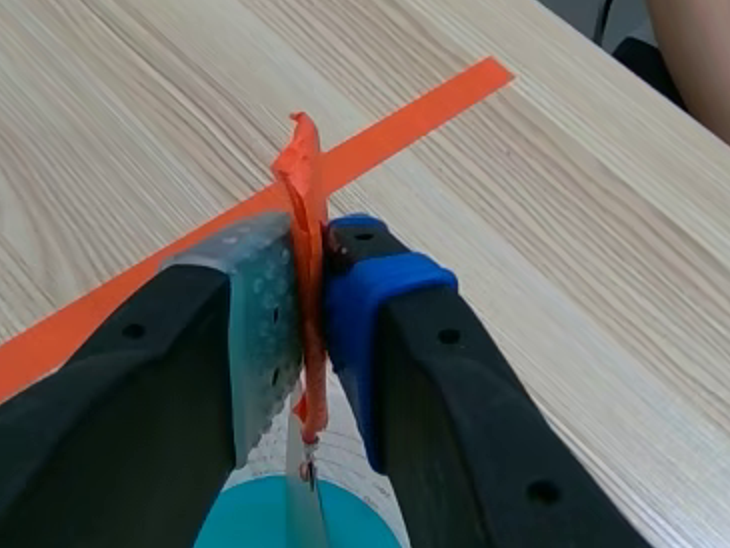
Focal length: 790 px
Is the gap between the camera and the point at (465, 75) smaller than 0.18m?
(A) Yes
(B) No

B

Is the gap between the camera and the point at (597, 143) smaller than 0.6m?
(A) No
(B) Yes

B

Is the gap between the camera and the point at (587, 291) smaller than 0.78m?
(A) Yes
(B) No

A

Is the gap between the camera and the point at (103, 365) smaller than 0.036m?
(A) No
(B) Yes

A

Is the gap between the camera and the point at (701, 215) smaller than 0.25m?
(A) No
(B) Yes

A

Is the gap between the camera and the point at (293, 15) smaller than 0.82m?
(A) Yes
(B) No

A

